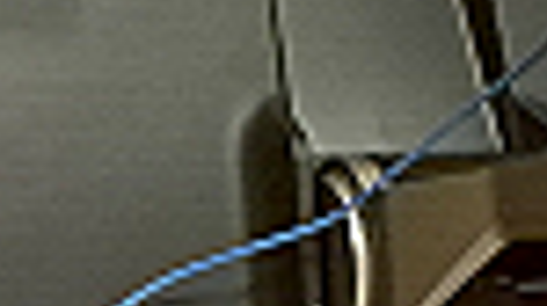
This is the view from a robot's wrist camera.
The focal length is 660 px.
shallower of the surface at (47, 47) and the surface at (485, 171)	The surface at (485, 171).
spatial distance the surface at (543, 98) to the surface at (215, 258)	306mm.
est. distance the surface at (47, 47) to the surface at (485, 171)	281mm.
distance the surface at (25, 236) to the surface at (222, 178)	112mm.
